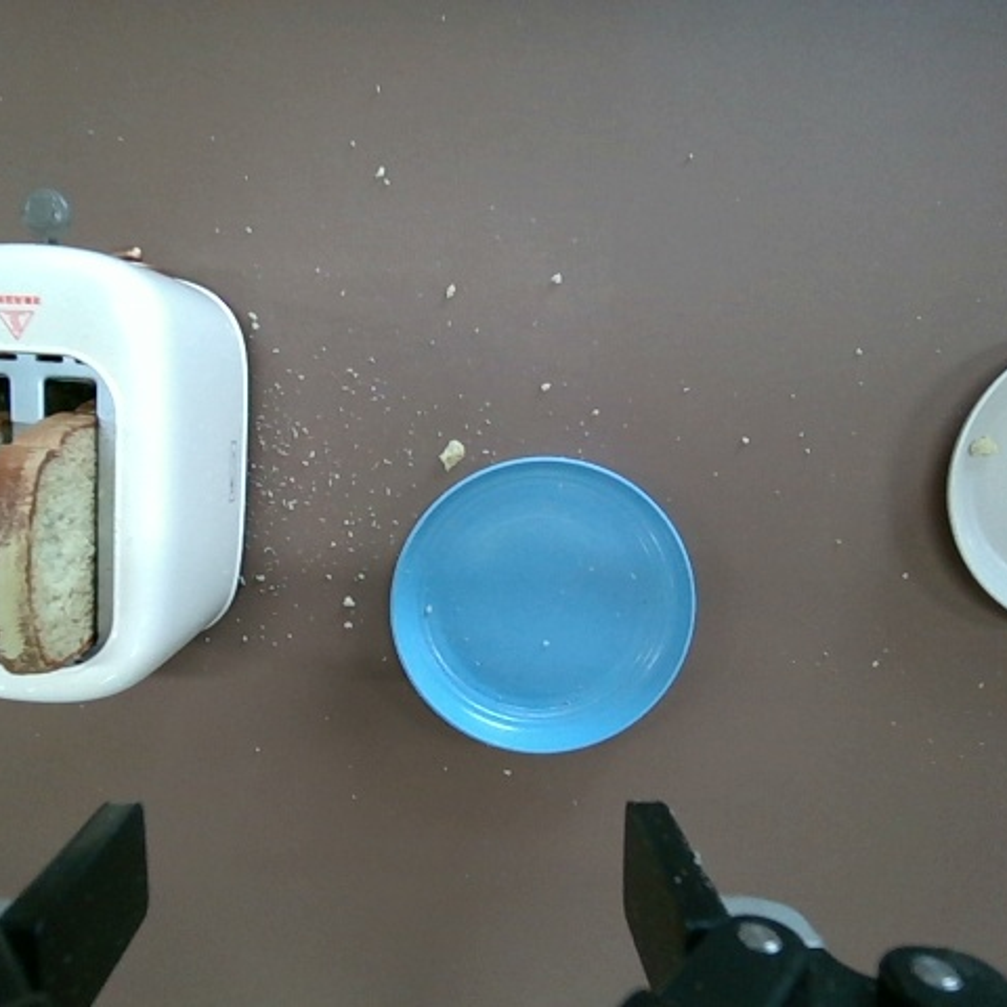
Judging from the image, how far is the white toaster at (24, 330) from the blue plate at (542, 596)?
About 34.1 centimetres.
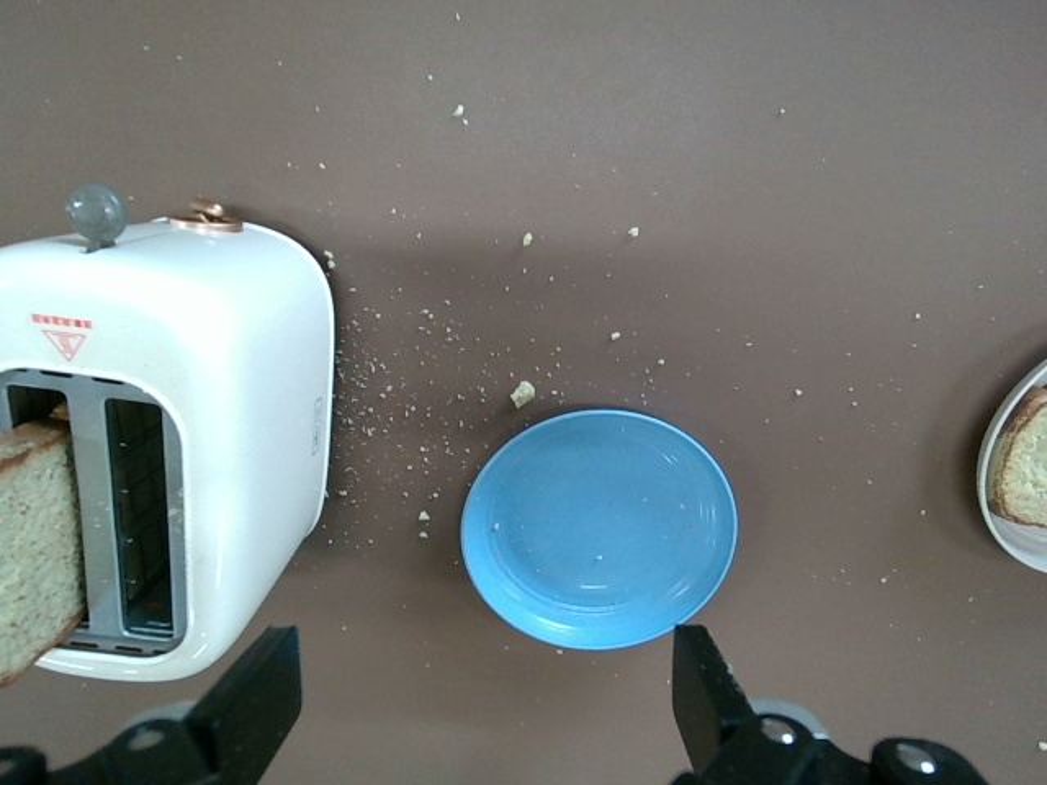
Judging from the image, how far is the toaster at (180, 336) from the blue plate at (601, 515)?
About 30.8 centimetres.
